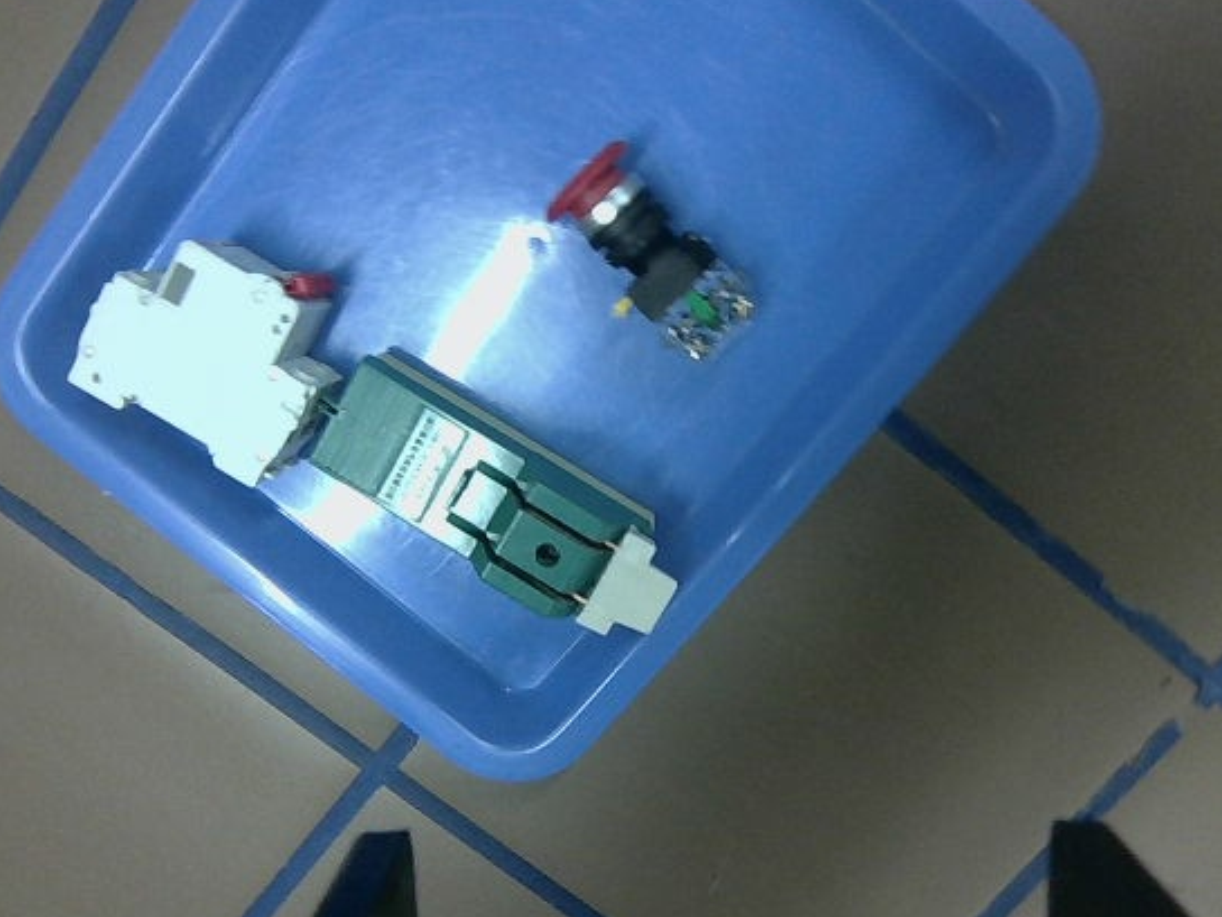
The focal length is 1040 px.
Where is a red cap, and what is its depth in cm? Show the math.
Position in the image: (599, 178)
Edge pixels: (554, 221), (627, 148)
Size in the image = √((627 - 554)² + (221 - 148)²) = 103 px
Actual size ≈ 3.4 cm
Depth = focal length × actual size / size in the image = 1040 × 3.4 / 103 = 34.3 cm
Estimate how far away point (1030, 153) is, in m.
0.34
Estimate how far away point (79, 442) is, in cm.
34.2
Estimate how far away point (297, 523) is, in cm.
37.9
